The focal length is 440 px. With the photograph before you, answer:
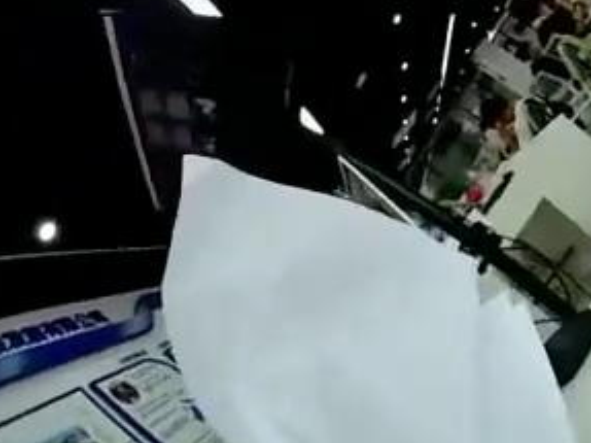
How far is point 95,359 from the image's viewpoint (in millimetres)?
2168

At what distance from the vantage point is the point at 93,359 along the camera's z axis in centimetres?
215.3

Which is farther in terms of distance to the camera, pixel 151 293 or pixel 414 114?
pixel 414 114

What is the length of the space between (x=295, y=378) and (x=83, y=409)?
2074mm

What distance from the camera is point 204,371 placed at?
0.135 m

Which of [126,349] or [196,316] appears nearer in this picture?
[196,316]

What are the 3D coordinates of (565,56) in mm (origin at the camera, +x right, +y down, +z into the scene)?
(1584, -1107, 2148)

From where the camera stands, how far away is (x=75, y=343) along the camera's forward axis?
7.165 ft

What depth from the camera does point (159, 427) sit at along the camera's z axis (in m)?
1.946

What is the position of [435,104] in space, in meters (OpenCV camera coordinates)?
(1.795, -1.616, 5.399)

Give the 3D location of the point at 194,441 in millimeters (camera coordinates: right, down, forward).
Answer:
(-543, 1119, 1994)

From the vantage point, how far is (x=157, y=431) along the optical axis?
6.233ft

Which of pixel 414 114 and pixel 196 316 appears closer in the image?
pixel 196 316

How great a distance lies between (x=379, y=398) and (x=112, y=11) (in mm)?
731

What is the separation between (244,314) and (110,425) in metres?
2.034

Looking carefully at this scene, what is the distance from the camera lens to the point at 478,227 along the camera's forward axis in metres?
0.749

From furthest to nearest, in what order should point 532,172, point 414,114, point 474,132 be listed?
point 414,114, point 474,132, point 532,172

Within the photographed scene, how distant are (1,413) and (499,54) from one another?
600.9 cm

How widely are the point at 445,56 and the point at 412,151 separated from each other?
56.39 inches

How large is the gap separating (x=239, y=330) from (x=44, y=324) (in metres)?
2.538

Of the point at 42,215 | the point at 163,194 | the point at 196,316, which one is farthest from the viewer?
the point at 42,215

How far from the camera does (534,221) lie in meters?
1.691

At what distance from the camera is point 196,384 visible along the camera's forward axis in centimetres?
13.3
